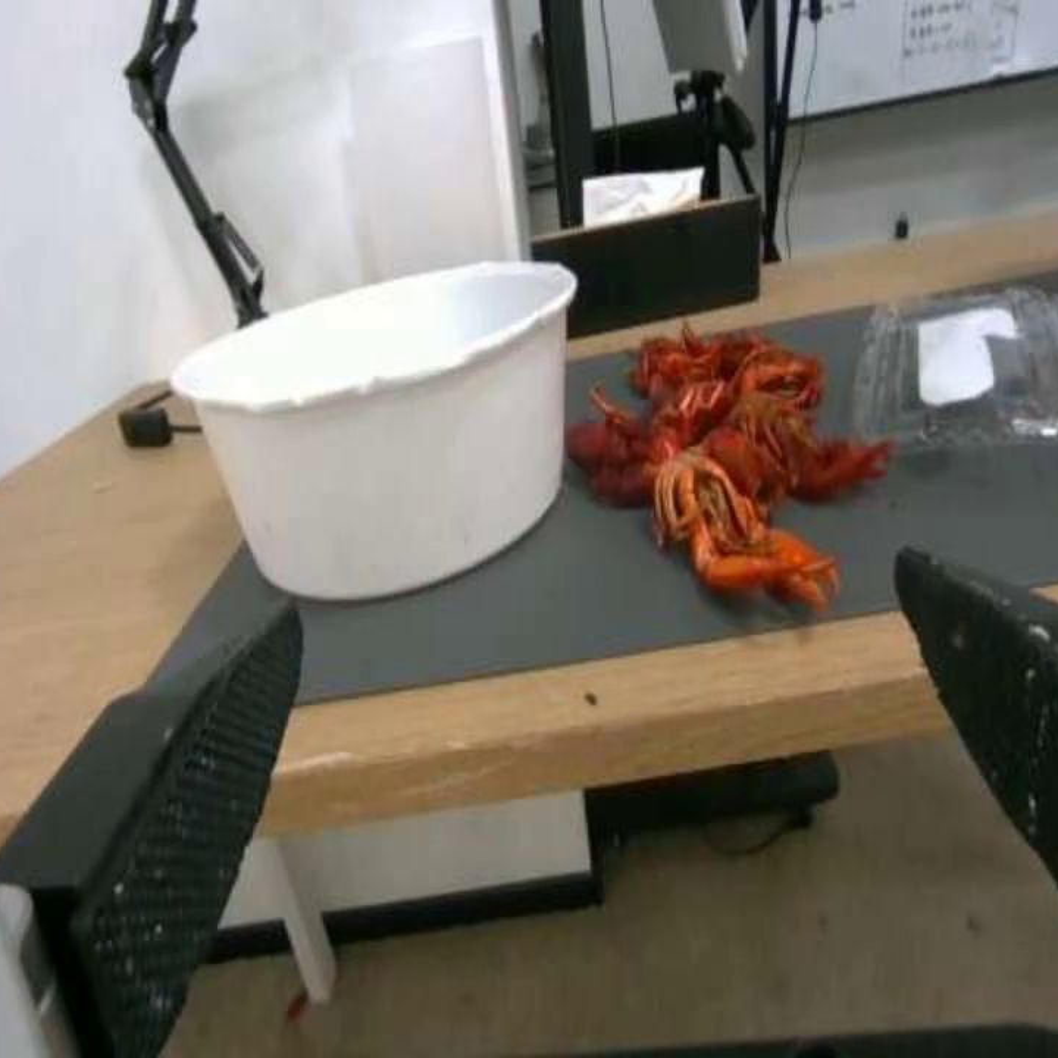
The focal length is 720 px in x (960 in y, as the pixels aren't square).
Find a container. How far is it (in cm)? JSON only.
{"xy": [385, 420], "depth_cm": 31.6}
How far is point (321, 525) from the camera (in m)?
0.342
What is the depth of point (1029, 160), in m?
2.685
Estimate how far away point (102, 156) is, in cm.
80.9
